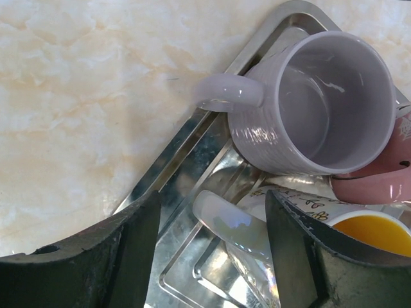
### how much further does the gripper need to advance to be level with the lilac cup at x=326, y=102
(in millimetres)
124 millimetres

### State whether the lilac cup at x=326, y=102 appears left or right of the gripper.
right

